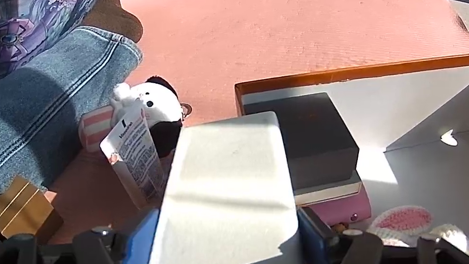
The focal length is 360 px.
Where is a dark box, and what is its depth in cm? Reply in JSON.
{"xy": [307, 141], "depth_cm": 25.7}
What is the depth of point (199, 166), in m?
0.15
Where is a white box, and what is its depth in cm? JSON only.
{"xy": [230, 189], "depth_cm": 13.2}
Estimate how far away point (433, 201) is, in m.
0.31
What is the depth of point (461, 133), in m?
0.36
